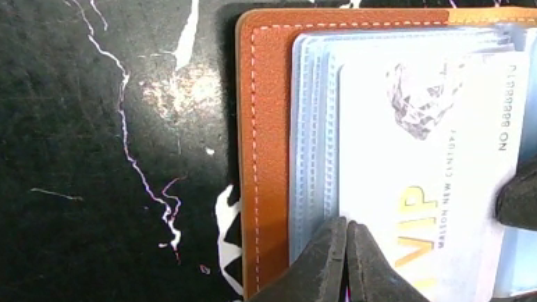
Prompt: To end up at the card holder @ (267, 31), should the whitish VIP credit card be nudged left or right? Format: JSON
Response: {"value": "left"}

Prompt: In the image, should the card holder @ (267, 31) move up or down to reach the whitish VIP credit card? Format: JSON
Response: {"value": "down"}

Prompt: Would the fingertips go beyond being level with the whitish VIP credit card if the gripper moved 4 cm the way it points? Format: JSON
Response: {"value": true}

